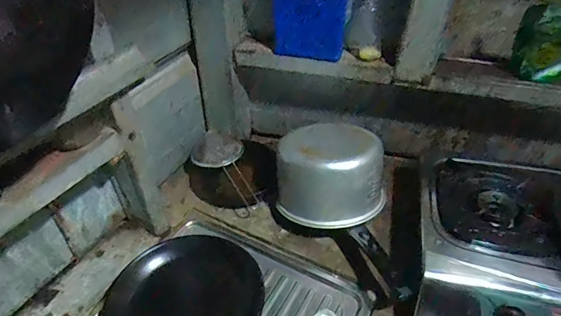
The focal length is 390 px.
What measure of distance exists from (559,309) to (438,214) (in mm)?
223

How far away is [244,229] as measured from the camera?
0.799 meters

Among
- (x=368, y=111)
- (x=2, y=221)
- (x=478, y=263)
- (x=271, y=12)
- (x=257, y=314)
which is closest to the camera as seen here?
(x=2, y=221)

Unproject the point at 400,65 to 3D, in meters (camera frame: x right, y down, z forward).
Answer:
(0.225, -0.173, 0.735)

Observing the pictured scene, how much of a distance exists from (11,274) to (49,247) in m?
0.064

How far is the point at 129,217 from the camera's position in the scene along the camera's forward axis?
0.800 metres

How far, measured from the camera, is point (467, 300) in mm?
585

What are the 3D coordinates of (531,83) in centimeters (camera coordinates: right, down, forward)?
(45.9, -13.6, 70.0)

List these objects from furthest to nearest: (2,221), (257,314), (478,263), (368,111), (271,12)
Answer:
(368,111)
(271,12)
(257,314)
(478,263)
(2,221)

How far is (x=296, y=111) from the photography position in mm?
906

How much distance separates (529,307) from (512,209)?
0.654 feet

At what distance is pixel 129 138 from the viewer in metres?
0.646

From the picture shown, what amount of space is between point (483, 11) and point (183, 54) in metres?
0.563

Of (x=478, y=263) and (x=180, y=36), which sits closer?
(x=478, y=263)

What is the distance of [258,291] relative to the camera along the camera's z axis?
69.8cm

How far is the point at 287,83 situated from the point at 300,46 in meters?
0.091

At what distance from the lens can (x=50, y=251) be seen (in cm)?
67.3

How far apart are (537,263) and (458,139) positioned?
0.329 m

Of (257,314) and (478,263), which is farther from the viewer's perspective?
(257,314)

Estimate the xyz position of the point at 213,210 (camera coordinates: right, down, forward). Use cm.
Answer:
(-14.0, 11.1, 83.0)

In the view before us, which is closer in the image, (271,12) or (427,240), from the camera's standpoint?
(427,240)

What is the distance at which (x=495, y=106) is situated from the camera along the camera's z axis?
0.752 meters

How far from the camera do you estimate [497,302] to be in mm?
572
